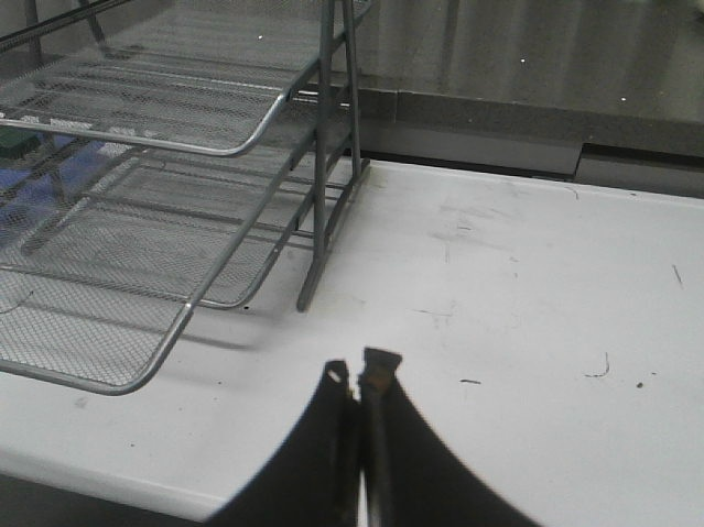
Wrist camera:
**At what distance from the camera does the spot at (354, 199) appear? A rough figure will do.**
About 25 inches.

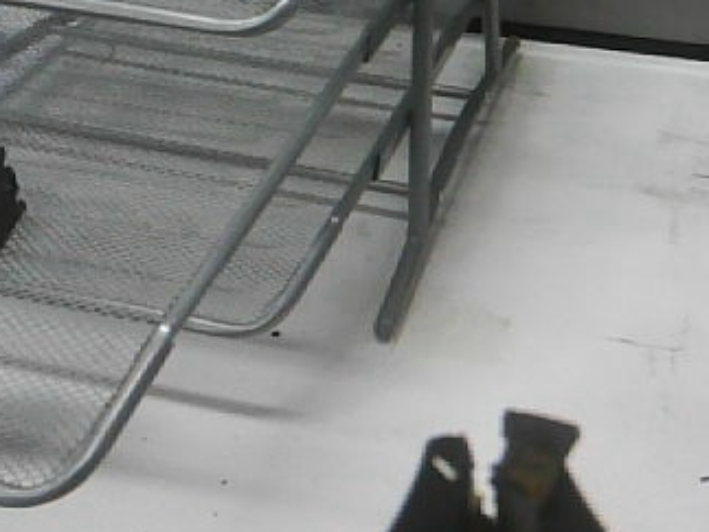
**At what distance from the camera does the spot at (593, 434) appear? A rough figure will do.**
About 17 inches.

